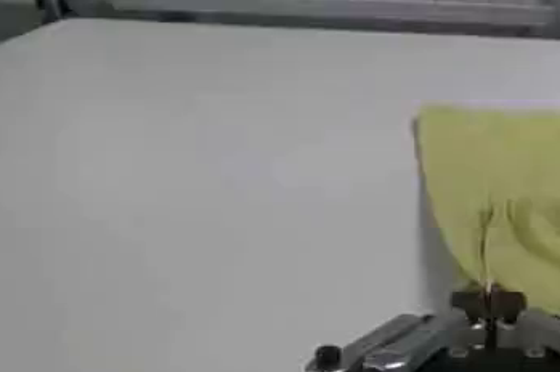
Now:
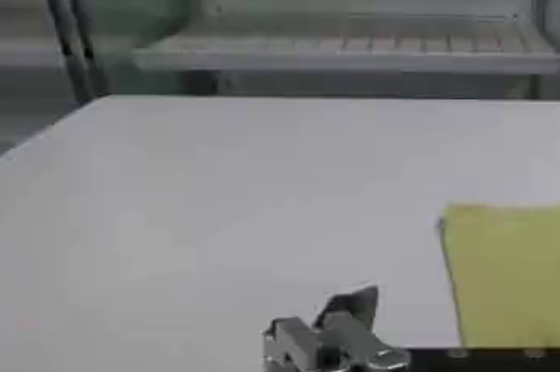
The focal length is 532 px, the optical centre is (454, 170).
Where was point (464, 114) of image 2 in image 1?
[445, 47]
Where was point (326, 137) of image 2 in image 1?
[299, 61]
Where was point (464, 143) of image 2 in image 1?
[442, 71]
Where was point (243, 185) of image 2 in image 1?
[207, 99]
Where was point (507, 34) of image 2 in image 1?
out of view
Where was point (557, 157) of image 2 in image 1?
[537, 86]
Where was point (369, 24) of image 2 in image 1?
out of view
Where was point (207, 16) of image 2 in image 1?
out of view
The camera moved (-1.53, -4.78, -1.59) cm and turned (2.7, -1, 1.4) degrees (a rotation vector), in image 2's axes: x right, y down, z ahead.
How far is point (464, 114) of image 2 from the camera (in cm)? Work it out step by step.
In image 1: (445, 47)
Lens distortion: small
With the camera's turn undone = (445, 47) rotated by (-2.7, 1, -1.4) degrees = (452, 73)
Shift in y = 73 - 114 = -41 px
Pixels from centre = 73 - 170 = -97 px
Depth = (focal length * move down - pixels from centre * move ahead) / shift = (532 * (-4.78) - (-97) * (-1.59)) / (-41) = (-2542.96 - 154.23) / (-41) = -2697.19 / (-41) = 65.8 cm
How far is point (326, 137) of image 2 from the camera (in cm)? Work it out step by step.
In image 1: (299, 61)
Lens distortion: small
With the camera's turn undone = (299, 61) rotated by (-2.7, 1, -1.4) degrees = (308, 91)
Shift in y = 91 - 137 = -46 px
Pixels from centre = 91 - 170 = -79 px
Depth = (focal length * move down - pixels from centre * move ahead) / shift = (532 * (-4.78) - (-79) * (-1.59)) / (-46) = (-2542.96 - 125.61) / (-46) = -2668.57 / (-46) = 58.0 cm
